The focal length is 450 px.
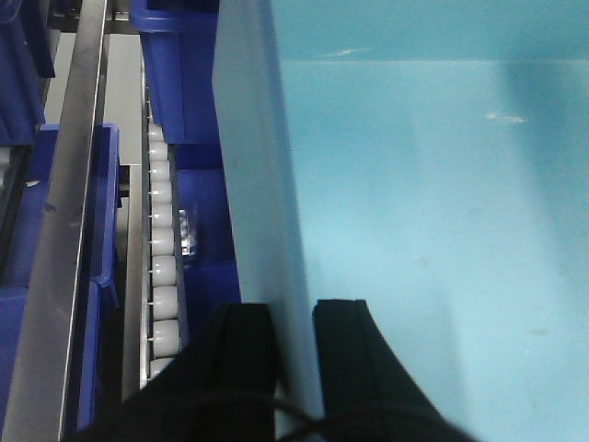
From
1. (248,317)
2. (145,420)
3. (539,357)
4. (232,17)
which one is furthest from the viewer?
(539,357)

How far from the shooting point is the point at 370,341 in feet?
0.29

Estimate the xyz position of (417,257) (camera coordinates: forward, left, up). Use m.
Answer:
(0.211, -0.062, -0.026)

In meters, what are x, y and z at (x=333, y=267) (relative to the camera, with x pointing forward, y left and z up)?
(0.214, -0.023, -0.031)

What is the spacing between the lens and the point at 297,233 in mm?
102

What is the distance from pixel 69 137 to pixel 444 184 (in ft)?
1.40

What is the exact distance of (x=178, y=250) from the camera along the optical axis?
0.50 metres

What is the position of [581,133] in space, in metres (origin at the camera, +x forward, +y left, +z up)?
(0.241, -0.157, 0.035)

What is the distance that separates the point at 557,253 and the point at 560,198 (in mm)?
28

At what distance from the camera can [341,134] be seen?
22.0 cm

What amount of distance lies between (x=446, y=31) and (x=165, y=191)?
1.349 ft

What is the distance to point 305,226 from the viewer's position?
21.8cm

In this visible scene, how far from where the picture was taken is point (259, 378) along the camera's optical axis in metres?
0.09

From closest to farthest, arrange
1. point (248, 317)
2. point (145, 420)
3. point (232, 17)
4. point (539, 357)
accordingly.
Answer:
point (145, 420) → point (248, 317) → point (232, 17) → point (539, 357)

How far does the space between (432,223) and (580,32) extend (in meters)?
0.12

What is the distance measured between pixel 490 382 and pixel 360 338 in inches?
5.82

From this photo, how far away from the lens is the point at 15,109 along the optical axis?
20.25 inches

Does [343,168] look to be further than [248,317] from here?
Yes

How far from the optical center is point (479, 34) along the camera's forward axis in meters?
0.22

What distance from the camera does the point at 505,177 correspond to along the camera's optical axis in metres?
0.22

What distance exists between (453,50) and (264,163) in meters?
0.15

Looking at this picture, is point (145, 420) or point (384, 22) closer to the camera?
point (145, 420)

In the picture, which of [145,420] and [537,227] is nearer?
[145,420]
